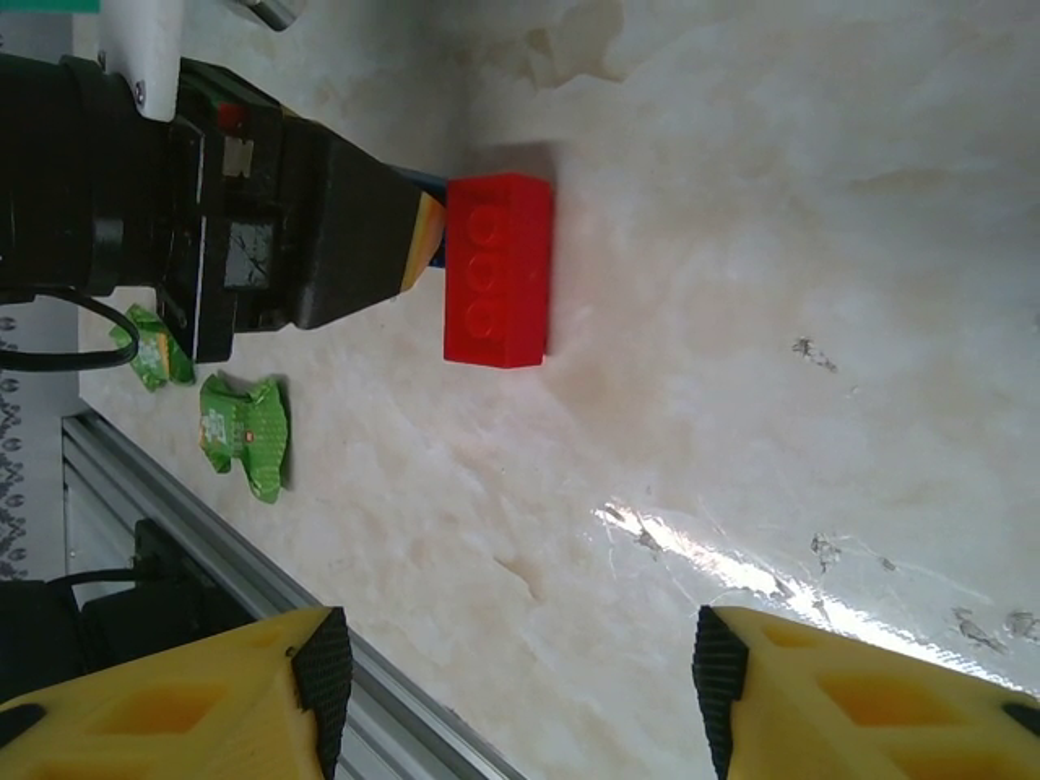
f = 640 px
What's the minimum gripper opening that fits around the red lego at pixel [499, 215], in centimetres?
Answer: Maybe 3.7 cm.
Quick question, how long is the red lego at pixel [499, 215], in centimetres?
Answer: Around 6.3 cm long.
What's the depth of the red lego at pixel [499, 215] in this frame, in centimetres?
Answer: Around 21.2 cm.
